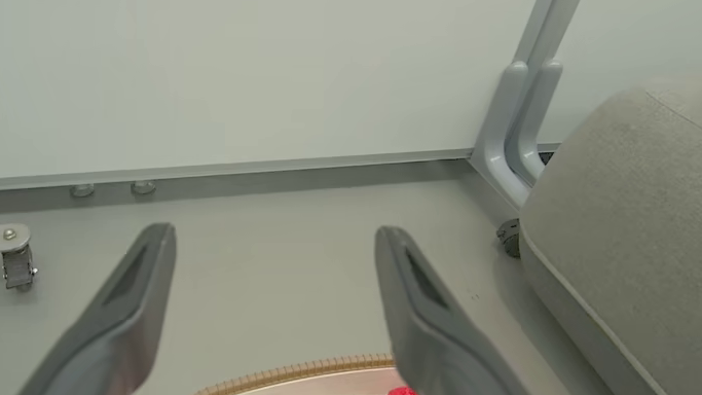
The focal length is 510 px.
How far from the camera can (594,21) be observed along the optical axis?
839 millimetres

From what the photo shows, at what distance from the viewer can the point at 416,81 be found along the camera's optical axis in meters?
0.778

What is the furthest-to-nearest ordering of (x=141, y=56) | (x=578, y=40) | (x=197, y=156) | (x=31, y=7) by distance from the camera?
(x=578, y=40), (x=197, y=156), (x=141, y=56), (x=31, y=7)

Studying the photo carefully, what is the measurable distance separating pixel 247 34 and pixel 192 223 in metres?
0.290

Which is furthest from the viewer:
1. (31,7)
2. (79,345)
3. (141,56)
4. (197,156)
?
(197,156)

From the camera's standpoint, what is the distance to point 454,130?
2.850 feet

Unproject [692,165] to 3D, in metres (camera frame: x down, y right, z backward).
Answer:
(-0.029, 0.306, -0.507)

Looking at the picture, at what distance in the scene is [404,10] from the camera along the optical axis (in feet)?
2.296

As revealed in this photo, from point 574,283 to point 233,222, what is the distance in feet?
1.488

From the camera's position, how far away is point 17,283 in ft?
1.772

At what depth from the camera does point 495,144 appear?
0.890m

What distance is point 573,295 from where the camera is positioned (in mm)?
615

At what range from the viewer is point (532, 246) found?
66.6 cm

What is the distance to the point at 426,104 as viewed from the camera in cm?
81.3

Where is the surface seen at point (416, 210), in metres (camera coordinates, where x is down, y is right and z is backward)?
(0.022, 0.106, -0.866)

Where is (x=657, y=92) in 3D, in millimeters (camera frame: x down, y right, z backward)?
(-108, 310, -571)

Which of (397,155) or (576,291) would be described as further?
(397,155)

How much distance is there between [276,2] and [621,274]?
1.602 feet

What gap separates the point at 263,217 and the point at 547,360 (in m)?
0.433

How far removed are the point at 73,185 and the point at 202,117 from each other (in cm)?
21.4

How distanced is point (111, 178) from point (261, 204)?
238 mm

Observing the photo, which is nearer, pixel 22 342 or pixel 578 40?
pixel 22 342

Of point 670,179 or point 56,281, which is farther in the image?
point 56,281
